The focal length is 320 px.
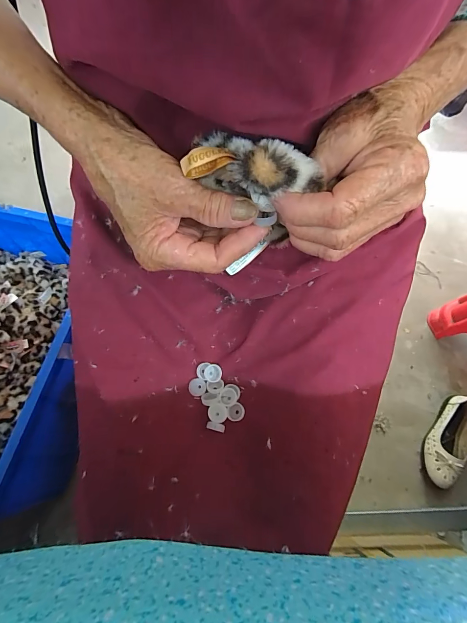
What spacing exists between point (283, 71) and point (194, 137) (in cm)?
8.3

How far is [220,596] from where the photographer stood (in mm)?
107

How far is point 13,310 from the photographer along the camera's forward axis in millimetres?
703

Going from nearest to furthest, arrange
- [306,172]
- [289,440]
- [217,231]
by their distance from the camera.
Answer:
1. [306,172]
2. [217,231]
3. [289,440]

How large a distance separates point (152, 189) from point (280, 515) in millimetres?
260

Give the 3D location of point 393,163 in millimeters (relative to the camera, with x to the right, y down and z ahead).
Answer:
(83, -76, 163)

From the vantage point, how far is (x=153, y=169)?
18.4cm

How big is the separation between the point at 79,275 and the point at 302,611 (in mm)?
269

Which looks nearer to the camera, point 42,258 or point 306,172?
point 306,172

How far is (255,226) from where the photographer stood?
0.21 meters

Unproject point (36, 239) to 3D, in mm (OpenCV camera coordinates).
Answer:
(-498, -183, 801)

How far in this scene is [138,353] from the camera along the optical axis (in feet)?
0.90

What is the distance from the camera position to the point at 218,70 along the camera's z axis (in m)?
0.15

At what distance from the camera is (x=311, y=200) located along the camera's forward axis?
0.17 meters

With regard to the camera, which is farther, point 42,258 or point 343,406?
point 42,258

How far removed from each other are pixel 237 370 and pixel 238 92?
0.22 metres

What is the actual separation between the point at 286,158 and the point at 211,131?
0.06 m

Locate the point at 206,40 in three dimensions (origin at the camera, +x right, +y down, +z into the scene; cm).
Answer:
(-1.2, -11.7, 13.7)

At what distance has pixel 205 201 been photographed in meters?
0.20

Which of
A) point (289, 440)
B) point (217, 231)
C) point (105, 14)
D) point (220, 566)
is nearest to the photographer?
point (220, 566)

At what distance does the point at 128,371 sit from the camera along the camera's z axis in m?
0.27

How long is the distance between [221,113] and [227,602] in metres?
0.21

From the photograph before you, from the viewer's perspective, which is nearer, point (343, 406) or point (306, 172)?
point (306, 172)
